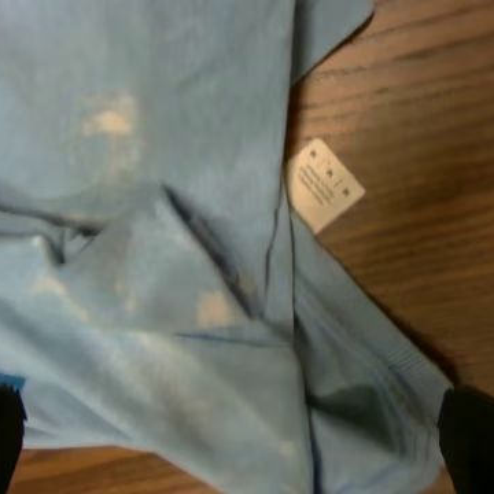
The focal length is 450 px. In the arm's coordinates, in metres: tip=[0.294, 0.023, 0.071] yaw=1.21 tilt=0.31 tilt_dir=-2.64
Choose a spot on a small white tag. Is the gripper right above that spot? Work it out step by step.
Small white tag: at (324, 190)
Where the gripper would land: (277, 297)
Gap right in the image ≈ 0.014 m
Gap up in the image ≈ 0.039 m
Image right, in the arm's axes = (cos(yaw), sin(yaw)) = (cos(1.21), sin(1.21)) = (0.353, 0.936)
Image up, in the arm's axes = (-sin(yaw), cos(yaw)) = (-0.936, 0.353)
Move = gap right * image right + gap up * image up = 0.014 * (0.353, 0.936) + 0.039 * (-0.936, 0.353) = (-0.032, 0.027) m
Target = tip + move = (0.294, 0.023) + (-0.032, 0.027) = (0.262, 0.050) m
Length of the move = sqrt((-0.032)^2 + 0.027^2) = 0.042 m
Lined up (within 0.02 m)? 0.042 >= 0.02, so no
